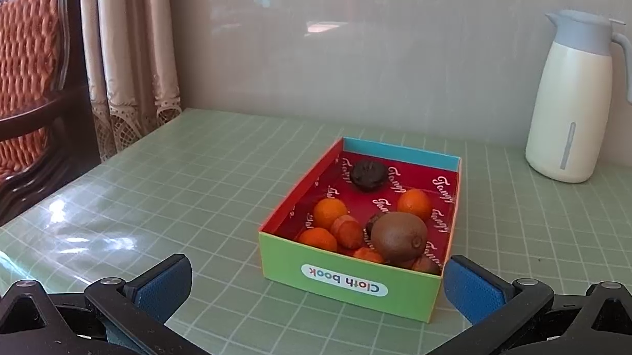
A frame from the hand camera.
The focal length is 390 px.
Depth-wise, of the dark fruit located at [369, 175] and the kiwi located at [397, 233], the nearer is the kiwi.
From where the picture was taken, the cream thermos jug located at [572, 105] is about 471 mm away.
The real-world width of the dark fruit located at [369, 175] is close to 47 mm.
By my estimate, the orange fruit located at [415, 201] is 416 mm from the camera.
Going straight from the dark fruit located at [369, 175] to the kiwi located at [397, 233] covers 159 mm.
